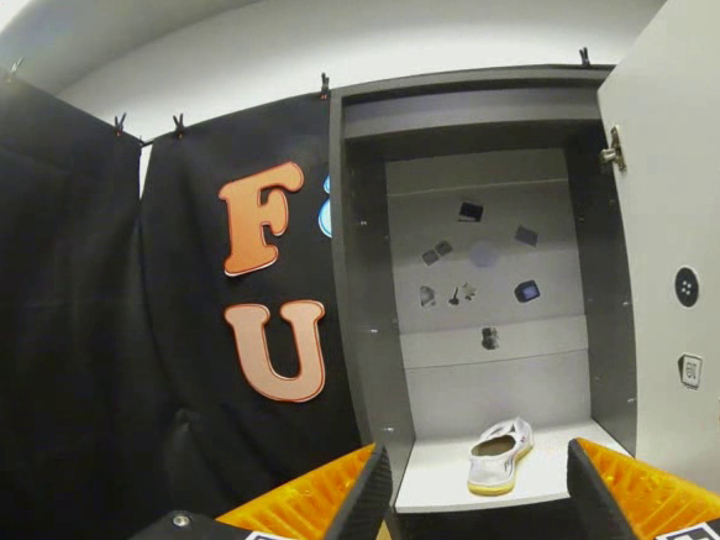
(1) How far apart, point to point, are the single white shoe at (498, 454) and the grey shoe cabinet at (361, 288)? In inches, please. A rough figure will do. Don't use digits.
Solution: thirteen inches
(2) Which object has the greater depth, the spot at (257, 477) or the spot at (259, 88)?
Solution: the spot at (259, 88)
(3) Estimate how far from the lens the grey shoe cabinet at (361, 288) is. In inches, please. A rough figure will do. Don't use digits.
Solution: twenty inches
